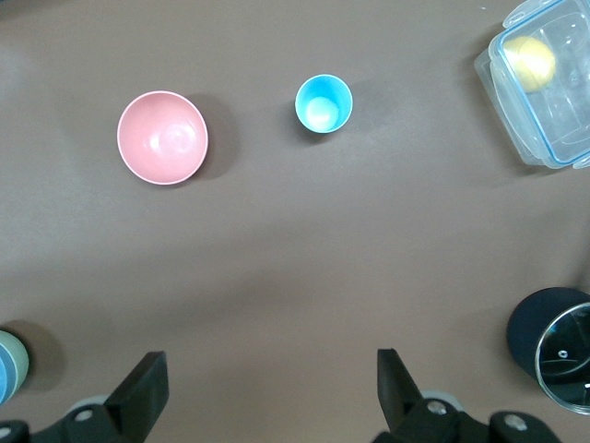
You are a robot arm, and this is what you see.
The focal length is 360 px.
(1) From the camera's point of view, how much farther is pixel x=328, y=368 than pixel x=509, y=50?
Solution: About 12.9 cm.
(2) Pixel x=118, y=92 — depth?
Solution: About 56.5 cm.
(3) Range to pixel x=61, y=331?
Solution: About 62.2 cm.
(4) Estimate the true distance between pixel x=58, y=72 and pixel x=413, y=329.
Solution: About 71.5 cm.
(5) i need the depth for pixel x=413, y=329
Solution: About 59.7 cm.
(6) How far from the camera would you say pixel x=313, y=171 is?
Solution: About 56.9 cm.
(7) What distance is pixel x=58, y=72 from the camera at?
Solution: About 56.5 cm.
